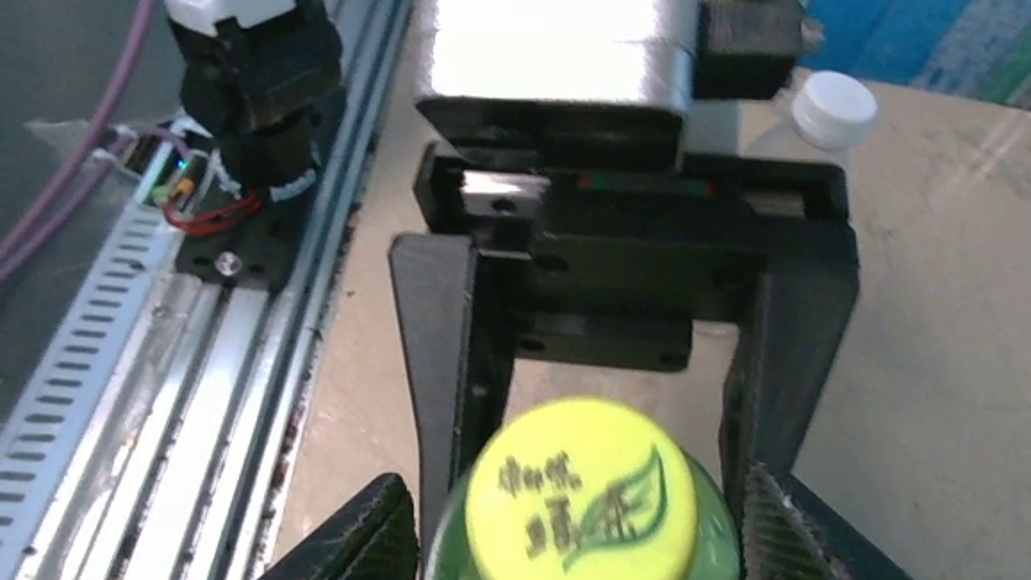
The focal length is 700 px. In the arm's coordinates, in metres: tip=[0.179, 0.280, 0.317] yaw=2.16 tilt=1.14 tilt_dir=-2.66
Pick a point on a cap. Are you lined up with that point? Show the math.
Cap: at (580, 532)
Spot straight below the gripper: (581, 507)
Gap right in the image ~ -0.003 m
Gap up in the image ~ -0.006 m
Image right, in the arm's axes = (cos(yaw), sin(yaw)) = (cos(2.16), sin(2.16)) = (-0.556, 0.831)
Image up, in the arm's axes = (-sin(yaw), cos(yaw)) = (-0.831, -0.556)
Move = gap right * image right + gap up * image up = -0.003 * (-0.556, 0.831) + (-0.006) * (-0.831, -0.556) = (0.007, 0.001) m
Goal = tip + move = (0.179, 0.280) + (0.007, 0.001) = (0.186, 0.281) m
Distance to move = sqrt(0.007**2 + 0.001**2) = 0.007 m
Lined up (within 0.02 m)? 0.007 < 0.02, so yes
